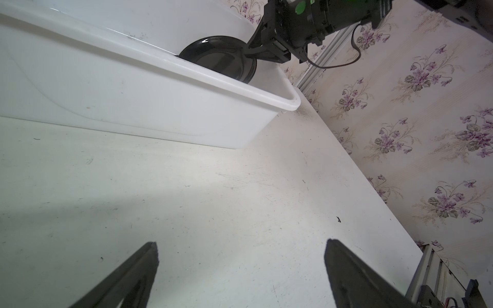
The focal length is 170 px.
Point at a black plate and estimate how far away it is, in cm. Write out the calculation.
Position in the image: (216, 53)
Endpoints: (193, 42), (256, 66)
Size in pixels = √((256 - 193)² + (66 - 42)²) = 67 px
True size ≈ 12.9 cm
Depth = focal length · true size / size in pixels = 170 · 12.9 / 67 = 32.7 cm
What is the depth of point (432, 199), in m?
0.556
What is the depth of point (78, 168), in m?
0.204
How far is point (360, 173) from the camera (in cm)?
61.0
